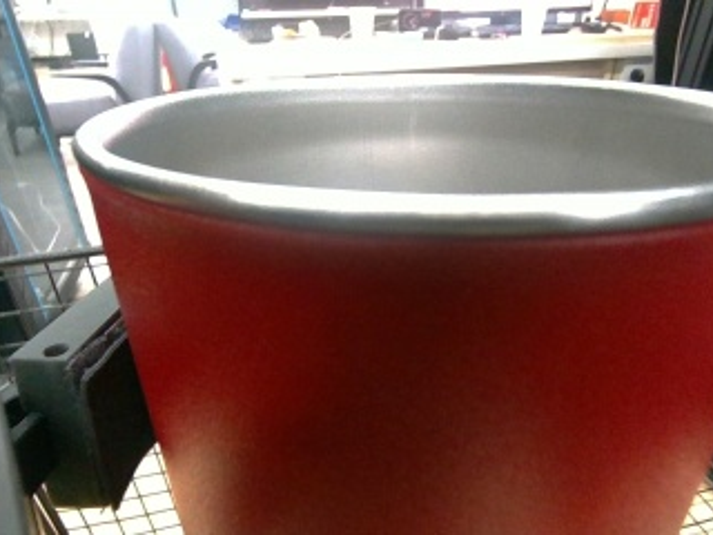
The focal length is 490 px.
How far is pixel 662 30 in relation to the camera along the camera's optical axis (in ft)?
3.600

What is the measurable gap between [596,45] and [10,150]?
5.616 ft

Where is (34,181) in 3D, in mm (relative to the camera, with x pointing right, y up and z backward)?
(-942, 251, -1402)

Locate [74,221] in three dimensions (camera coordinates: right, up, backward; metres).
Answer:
(-0.977, 0.159, -1.664)

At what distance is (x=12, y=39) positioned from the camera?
53.28 inches

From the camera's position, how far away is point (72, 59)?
9.284 feet

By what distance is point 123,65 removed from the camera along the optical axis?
110.08 inches

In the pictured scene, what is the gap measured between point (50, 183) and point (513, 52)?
4.884 ft

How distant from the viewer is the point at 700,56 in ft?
3.376

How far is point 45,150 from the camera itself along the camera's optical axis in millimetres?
1496

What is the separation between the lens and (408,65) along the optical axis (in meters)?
1.381

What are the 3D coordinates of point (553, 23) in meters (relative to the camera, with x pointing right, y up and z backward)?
(0.659, 0.817, -1.610)

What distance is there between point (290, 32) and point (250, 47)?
0.215 m

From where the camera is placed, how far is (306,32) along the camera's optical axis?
1533mm

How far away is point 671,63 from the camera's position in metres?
1.116
